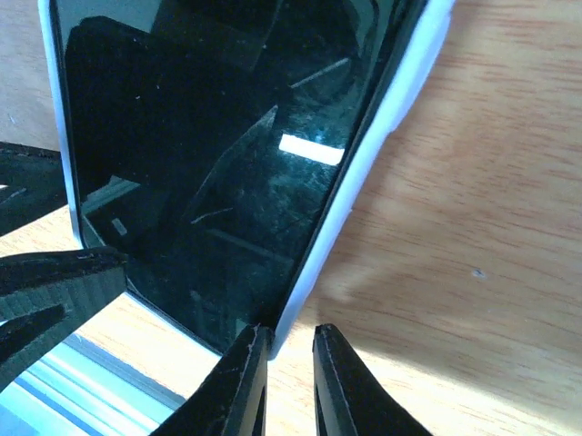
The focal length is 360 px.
Looking at the spot at pixel <342, 102> and the spot at pixel <153, 138>, what sits nearer the lens is the spot at pixel <342, 102>.
From where the picture was taken, the spot at pixel <327, 153> is about seven centimetres away.
The spot at pixel <536, 367> appears at a camera distance of eight centimetres.
Seen from the camera, the spot at pixel <189, 136> lies at a depth of eight centimetres.
The actual distance between the spot at pixel <327, 153> and the spot at pixel <189, 136> is close to three centimetres.
The spot at pixel <24, 255> lies at roughly eight centimetres from the camera.
From the spot at pixel <536, 367> to the spot at pixel <342, 102> it is seven centimetres.
The segment joining the spot at pixel <24, 255> and the spot at pixel <153, 138> has a length of four centimetres.
